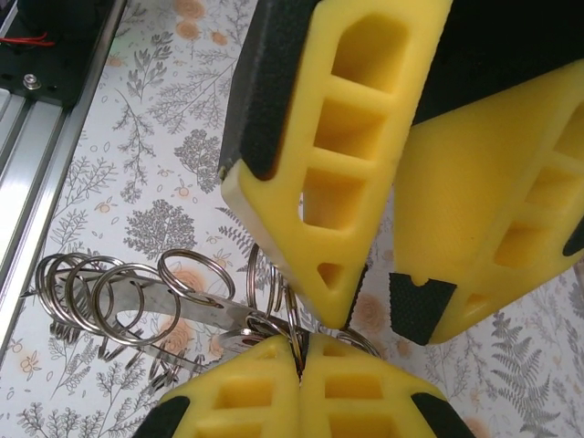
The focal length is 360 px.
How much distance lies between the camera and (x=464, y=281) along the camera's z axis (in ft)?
0.236

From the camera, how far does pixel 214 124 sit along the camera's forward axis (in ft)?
1.303

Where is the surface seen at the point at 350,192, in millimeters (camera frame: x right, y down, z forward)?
(10, -5, 65)

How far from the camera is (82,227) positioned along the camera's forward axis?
0.994 feet

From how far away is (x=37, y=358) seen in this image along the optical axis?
0.845ft

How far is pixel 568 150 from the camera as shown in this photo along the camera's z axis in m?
0.067

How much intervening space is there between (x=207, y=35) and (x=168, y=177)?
8.38 inches

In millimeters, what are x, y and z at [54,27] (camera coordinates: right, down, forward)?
(-230, -183, 338)

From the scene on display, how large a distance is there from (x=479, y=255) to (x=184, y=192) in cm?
31.9

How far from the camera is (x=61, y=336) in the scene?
10.29 inches

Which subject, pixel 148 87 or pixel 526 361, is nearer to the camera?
pixel 148 87

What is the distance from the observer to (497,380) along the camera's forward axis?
1.362 ft

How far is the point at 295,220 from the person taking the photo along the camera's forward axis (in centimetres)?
6.0

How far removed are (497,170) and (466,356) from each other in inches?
16.28

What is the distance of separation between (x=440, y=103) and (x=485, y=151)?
24 millimetres

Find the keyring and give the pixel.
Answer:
[137, 301]

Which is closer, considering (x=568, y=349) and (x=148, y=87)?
(x=148, y=87)

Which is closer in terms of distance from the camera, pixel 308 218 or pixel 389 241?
pixel 308 218
